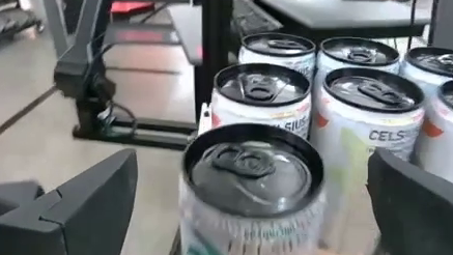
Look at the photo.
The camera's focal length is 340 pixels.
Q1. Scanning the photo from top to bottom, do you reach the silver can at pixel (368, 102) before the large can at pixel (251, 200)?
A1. yes

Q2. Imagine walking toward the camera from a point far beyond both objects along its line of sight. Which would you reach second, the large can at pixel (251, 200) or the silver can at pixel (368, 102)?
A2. the large can

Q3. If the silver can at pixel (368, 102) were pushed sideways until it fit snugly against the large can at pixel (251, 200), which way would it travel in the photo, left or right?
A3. left

